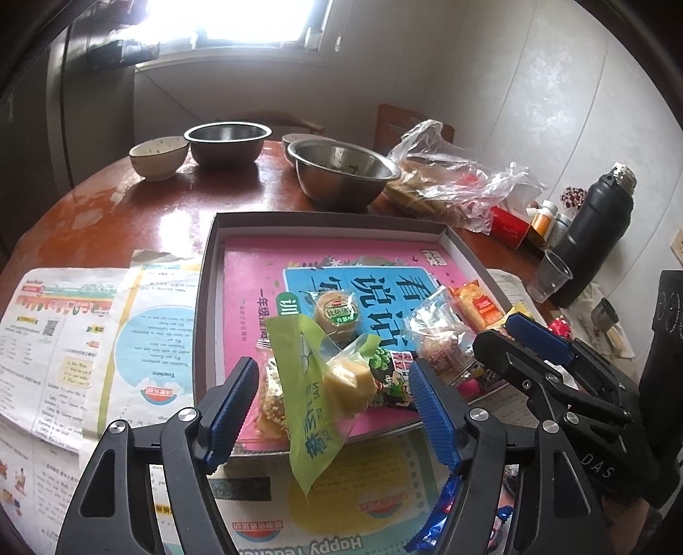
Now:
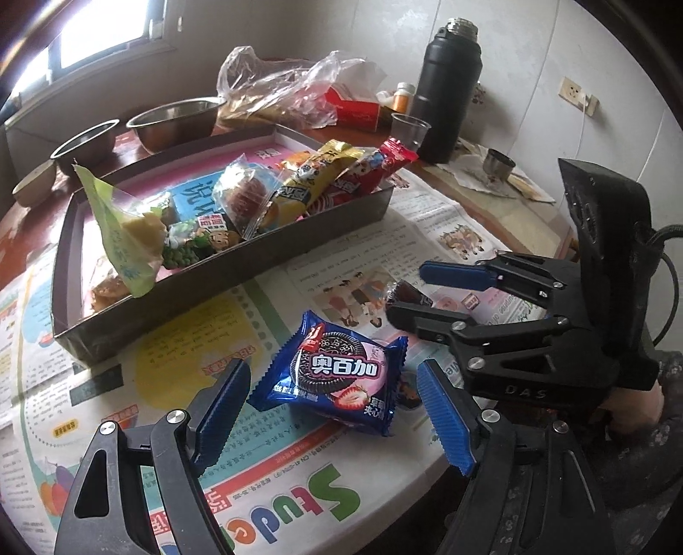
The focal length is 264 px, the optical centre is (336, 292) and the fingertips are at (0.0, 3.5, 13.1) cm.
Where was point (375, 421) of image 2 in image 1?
out of view
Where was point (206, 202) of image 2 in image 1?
[381, 311]
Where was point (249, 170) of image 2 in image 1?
[459, 327]
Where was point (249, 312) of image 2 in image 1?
[411, 462]
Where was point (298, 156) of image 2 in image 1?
[471, 287]
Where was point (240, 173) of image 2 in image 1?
[448, 330]
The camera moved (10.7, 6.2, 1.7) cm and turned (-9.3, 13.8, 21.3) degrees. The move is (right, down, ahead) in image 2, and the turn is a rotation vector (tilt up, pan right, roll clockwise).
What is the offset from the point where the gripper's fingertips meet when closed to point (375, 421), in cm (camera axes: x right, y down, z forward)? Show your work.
In image 1: out of view, so can't triangulate
Estimated depth ~ 11.5 cm
Right of the camera ~ 1.9 cm
Down from the camera ~ 6.1 cm
From the fingertips = (right, down, depth) - fingertips = (1.9, 6.1, 11.5) - (0.0, 3.5, 13.1) = (1.9, 2.6, -1.6) cm
Between the fingers? no
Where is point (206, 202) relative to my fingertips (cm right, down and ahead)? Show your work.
In image 1: (381, 311)
Lens distortion: too large to triangulate
Estimated depth ~ 22.5 cm
Right of the camera ~ -12.6 cm
Down from the camera ~ -8.8 cm
From the fingertips = (right, down, depth) - fingertips = (-12.6, -8.8, 22.5) - (0.0, 3.5, 13.1) = (-12.6, -12.3, 9.4) cm
Between the fingers? no
